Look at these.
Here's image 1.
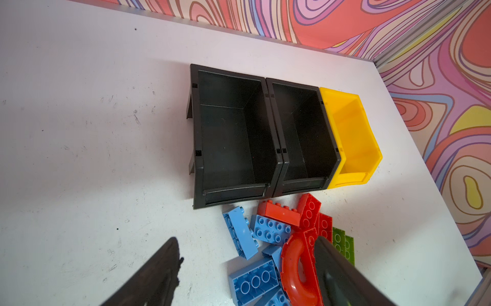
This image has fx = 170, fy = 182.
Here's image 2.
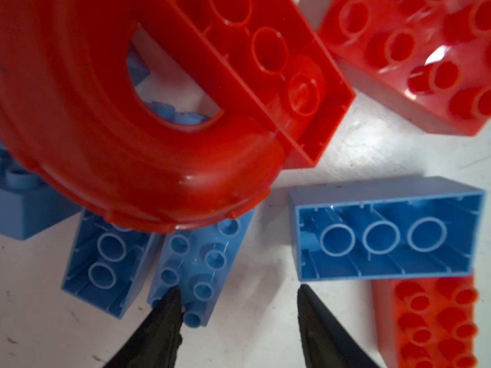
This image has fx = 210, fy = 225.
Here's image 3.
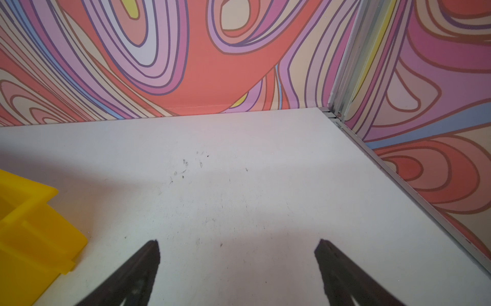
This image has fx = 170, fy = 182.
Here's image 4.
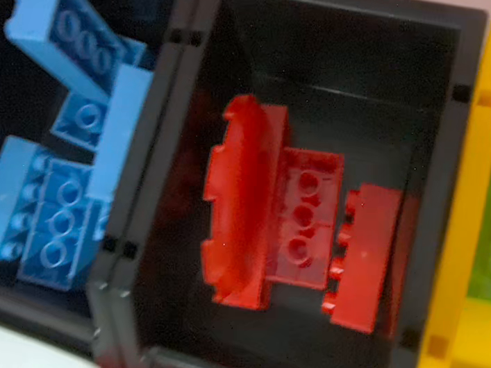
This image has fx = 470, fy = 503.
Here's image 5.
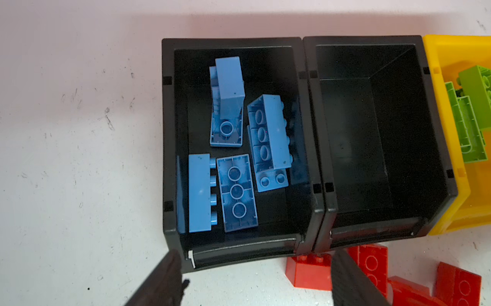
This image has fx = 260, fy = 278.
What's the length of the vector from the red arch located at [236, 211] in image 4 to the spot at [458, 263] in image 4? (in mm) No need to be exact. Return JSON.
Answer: {"estimate_mm": 93}
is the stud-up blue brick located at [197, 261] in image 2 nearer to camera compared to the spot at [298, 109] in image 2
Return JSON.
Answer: {"estimate": false}
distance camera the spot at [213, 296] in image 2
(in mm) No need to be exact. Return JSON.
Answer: {"estimate_mm": 95}
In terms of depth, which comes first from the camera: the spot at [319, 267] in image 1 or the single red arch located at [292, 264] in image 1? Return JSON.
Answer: {"estimate": "spot at [319, 267] in image 1"}
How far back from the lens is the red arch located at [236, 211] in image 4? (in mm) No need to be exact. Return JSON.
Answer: {"estimate_mm": 206}
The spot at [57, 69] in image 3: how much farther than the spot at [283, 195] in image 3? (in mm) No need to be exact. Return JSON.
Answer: {"estimate_mm": 132}
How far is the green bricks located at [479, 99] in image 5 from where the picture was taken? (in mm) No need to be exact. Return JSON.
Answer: {"estimate_mm": 258}
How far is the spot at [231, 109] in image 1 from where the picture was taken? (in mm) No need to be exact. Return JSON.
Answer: {"estimate_mm": 329}
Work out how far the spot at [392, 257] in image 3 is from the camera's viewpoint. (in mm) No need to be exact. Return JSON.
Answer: {"estimate_mm": 177}
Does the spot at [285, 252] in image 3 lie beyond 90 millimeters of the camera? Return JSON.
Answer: {"estimate": true}
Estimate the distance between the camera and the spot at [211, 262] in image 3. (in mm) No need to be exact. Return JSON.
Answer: {"estimate_mm": 170}
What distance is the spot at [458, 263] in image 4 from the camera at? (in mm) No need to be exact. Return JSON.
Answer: {"estimate_mm": 169}
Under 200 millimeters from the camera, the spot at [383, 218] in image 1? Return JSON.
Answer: {"estimate": false}
